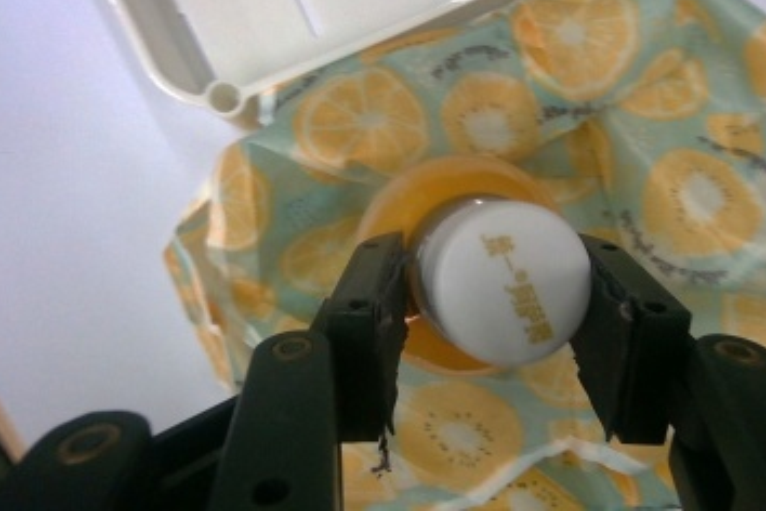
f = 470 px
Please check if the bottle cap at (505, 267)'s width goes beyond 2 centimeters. Yes.
